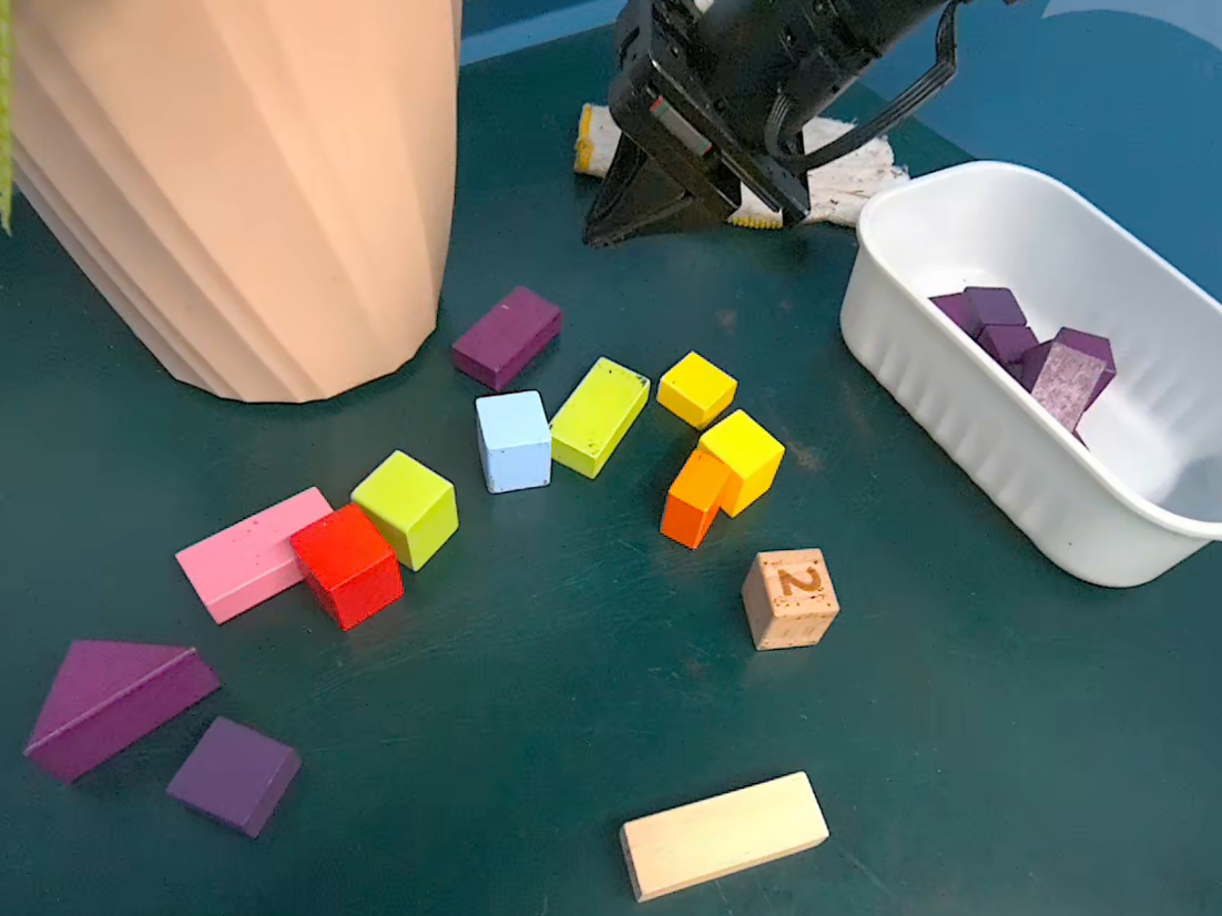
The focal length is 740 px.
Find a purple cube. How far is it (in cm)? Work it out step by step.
Location: (231, 776)
Opposite edges: (194, 750), (280, 801)
Span in the image = sqrt((280 - 194)^2 + (801 - 750)^2) = 100 px
Real span ≈ 3.4 cm
Distance from the camera = focal length * real span / span in the image = 740 * 3.4 / 100 = 25.2 cm
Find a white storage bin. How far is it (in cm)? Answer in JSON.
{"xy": [1099, 528], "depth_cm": 34.2}
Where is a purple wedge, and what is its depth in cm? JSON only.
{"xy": [119, 703], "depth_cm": 25.3}
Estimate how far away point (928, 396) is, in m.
0.391
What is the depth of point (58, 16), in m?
0.206
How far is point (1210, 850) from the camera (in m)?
0.313
